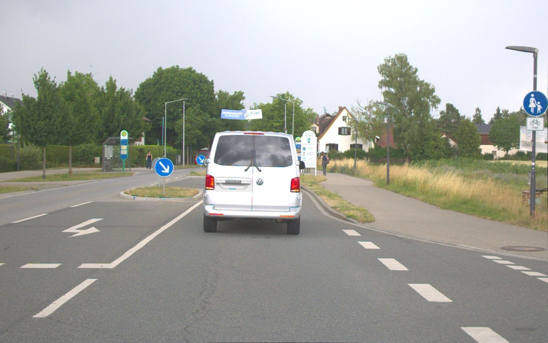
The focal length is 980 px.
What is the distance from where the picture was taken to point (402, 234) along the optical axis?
19756 mm

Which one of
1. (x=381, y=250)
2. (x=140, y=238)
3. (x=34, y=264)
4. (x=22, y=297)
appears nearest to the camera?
(x=22, y=297)

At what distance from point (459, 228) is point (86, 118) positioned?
4073 cm

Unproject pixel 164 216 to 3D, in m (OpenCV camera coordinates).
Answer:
(-2.51, 1.12, 22.78)

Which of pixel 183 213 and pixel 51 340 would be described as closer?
pixel 51 340

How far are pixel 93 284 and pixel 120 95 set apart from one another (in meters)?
65.4

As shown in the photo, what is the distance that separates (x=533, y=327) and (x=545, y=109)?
14.7m

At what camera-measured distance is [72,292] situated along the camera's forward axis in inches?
421

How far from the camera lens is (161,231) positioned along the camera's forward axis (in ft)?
60.6

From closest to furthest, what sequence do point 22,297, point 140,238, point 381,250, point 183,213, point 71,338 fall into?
point 71,338 → point 22,297 → point 381,250 → point 140,238 → point 183,213

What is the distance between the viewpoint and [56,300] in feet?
32.8

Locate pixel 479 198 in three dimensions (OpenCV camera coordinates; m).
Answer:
(6.39, 0.93, 30.08)

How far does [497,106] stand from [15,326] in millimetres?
16326

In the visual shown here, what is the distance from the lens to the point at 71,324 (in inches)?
340

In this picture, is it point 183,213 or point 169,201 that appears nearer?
point 183,213

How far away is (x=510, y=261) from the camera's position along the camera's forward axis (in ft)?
48.3

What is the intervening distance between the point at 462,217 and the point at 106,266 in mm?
14356

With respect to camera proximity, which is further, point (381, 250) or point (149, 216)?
point (149, 216)

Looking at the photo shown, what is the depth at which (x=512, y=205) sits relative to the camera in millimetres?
26416

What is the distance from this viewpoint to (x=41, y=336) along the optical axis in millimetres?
8072

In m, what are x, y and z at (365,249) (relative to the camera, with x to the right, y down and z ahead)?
(1.53, 1.32, 15.98)

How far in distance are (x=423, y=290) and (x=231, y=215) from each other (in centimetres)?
720

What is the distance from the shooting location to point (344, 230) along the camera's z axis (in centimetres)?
2036
